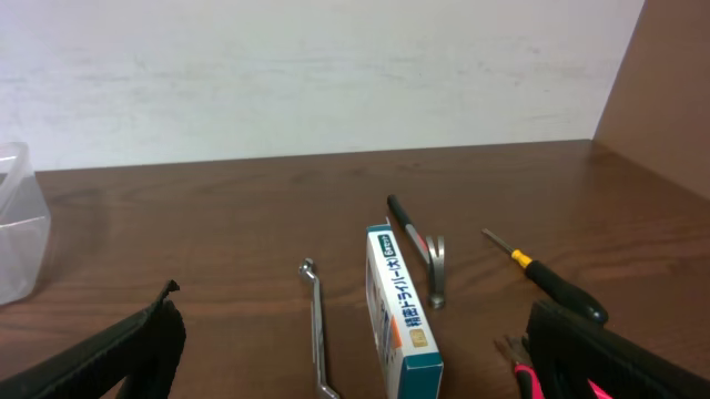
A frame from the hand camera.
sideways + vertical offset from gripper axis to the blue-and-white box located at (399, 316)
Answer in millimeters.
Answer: 29 right, then 84 down
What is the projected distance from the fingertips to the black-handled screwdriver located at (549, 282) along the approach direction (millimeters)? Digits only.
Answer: 198
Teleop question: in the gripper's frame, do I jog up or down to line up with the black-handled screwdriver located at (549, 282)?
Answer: down
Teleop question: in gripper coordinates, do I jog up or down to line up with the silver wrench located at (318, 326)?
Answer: down
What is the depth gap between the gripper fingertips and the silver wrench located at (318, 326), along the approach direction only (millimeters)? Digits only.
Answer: 159
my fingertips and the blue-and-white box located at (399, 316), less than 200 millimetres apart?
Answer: Yes.
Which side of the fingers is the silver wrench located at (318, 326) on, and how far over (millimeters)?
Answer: 29 left
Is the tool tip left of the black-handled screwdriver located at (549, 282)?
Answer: Yes.
